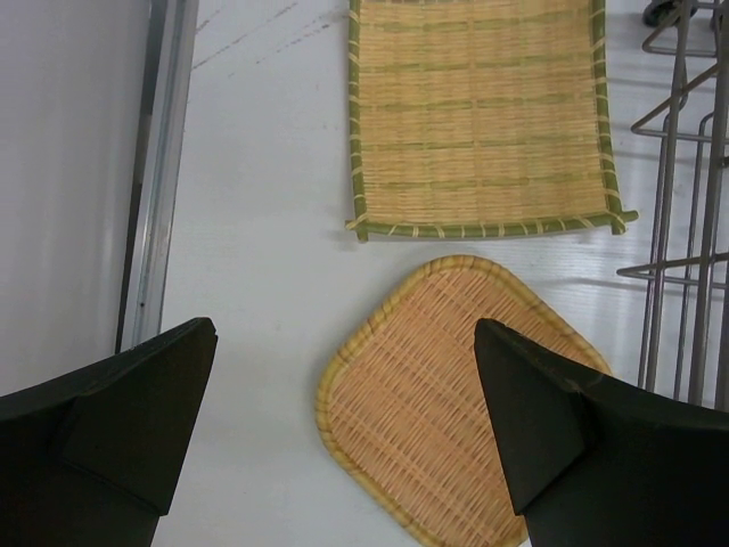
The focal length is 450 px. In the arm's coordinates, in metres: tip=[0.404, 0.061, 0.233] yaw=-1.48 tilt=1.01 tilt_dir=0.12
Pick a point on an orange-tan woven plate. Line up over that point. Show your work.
Orange-tan woven plate: at (403, 422)
Where the gripper would land: (374, 330)
Offset right in the picture ≈ 0.022 m
Offset up in the picture ≈ -0.072 m
Picture right, in the arm's axes = (cos(yaw), sin(yaw)) = (cos(-1.48), sin(-1.48)) = (0.091, -0.996)
Picture up, in the arm's axes = (-sin(yaw), cos(yaw)) = (0.996, 0.091)
Move = offset right × picture right + offset up × picture up = 0.022 × (0.091, -0.996) + (-0.072) × (0.996, 0.091) = (-0.070, -0.028) m
Goal = tip + move = (0.404, 0.061) + (-0.070, -0.028) = (0.334, 0.033) m
Distance to move = √((-0.070)² + (-0.028)²) = 0.075 m
Lined up to begin with (within 0.02 m)? 0.075 ≥ 0.02, so no
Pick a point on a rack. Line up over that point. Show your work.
Rack: at (677, 19)
Where the gripper would land: (374, 330)
Offset right in the picture ≈ 0.246 m
Offset up in the picture ≈ 0.246 m
Picture right, in the arm's axes = (cos(yaw), sin(yaw)) = (cos(-1.48), sin(-1.48)) = (0.091, -0.996)
Picture up, in the arm's axes = (-sin(yaw), cos(yaw)) = (0.996, 0.091)
Move = offset right × picture right + offset up × picture up = 0.246 × (0.091, -0.996) + 0.246 × (0.996, 0.091) = (0.267, -0.223) m
Goal = tip + move = (0.404, 0.061) + (0.267, -0.223) = (0.671, -0.162) m
Distance to move = √(0.267² + (-0.223)²) = 0.348 m
Lined up to begin with (within 0.02 m)? 0.348 ≥ 0.02, so no
